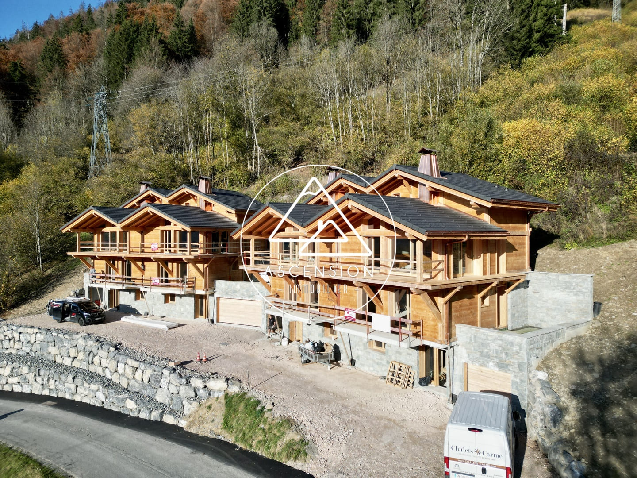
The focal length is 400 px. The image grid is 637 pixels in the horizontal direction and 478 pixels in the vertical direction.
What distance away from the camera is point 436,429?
1380 cm

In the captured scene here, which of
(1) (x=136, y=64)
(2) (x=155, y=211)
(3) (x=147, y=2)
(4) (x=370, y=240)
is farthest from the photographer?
(3) (x=147, y=2)

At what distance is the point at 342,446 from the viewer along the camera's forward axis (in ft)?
43.9

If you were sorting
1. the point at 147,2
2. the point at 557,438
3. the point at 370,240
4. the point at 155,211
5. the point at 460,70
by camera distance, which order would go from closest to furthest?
the point at 557,438, the point at 370,240, the point at 155,211, the point at 460,70, the point at 147,2

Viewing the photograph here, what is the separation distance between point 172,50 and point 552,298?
64360mm

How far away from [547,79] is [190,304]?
108 ft

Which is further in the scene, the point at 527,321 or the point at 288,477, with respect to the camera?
the point at 527,321

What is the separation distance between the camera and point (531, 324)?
19062 mm

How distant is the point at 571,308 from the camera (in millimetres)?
17359

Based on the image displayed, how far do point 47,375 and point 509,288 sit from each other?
26.3 m

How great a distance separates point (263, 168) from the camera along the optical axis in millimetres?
44219

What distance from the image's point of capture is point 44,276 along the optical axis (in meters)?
38.7

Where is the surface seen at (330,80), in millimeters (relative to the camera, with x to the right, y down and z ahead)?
(1243, -16206, 40781)

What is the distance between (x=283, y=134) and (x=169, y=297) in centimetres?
2152

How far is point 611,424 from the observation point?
1143 centimetres

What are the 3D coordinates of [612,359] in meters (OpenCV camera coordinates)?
(10.08, 4.13, 13.68)

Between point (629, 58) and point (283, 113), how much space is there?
31.1 metres

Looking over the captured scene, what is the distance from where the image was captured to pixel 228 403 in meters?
16.9

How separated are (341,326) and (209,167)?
32.8 metres

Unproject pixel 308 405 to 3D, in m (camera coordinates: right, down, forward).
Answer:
(-0.38, 6.57, 15.79)

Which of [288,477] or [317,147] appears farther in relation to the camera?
[317,147]

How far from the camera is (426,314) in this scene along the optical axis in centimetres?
1591
